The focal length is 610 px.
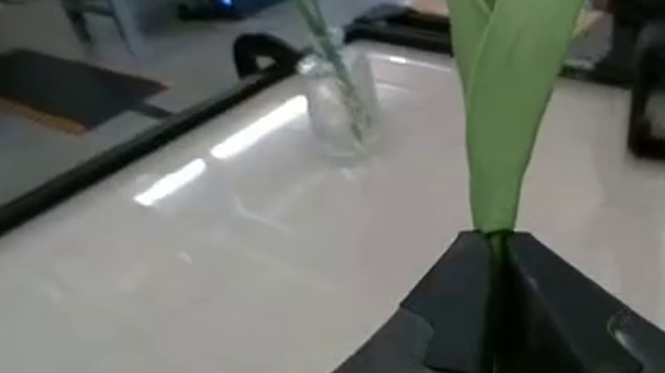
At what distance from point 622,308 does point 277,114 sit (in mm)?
619

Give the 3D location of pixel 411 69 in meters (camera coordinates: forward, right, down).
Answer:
(0.714, 0.096, -0.139)

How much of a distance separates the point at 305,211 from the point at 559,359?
18.02 inches

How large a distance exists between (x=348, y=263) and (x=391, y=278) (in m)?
0.038

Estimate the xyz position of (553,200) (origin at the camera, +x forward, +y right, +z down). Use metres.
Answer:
(0.466, 0.178, 0.012)

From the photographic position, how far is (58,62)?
139.11 inches

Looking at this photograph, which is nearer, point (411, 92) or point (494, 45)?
point (494, 45)

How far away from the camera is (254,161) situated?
60.6 cm

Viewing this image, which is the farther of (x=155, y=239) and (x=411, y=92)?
(x=411, y=92)

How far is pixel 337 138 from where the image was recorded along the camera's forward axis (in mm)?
548

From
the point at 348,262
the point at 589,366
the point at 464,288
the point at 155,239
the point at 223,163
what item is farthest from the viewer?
the point at 223,163

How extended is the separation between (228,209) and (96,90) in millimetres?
2819

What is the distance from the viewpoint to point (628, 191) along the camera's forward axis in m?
0.453

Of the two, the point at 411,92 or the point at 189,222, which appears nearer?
the point at 189,222

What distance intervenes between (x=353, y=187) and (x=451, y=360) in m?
0.477

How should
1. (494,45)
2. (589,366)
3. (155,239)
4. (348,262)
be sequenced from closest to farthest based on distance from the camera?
(589,366)
(494,45)
(348,262)
(155,239)

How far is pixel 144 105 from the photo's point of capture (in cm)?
288.5

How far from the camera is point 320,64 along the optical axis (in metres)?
0.533

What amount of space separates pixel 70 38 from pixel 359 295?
12.757 feet

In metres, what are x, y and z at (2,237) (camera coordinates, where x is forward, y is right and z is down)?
(0.580, -0.278, 0.043)

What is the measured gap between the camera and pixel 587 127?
53.8cm

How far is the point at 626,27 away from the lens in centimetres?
50.5

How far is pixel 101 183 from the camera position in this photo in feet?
2.041
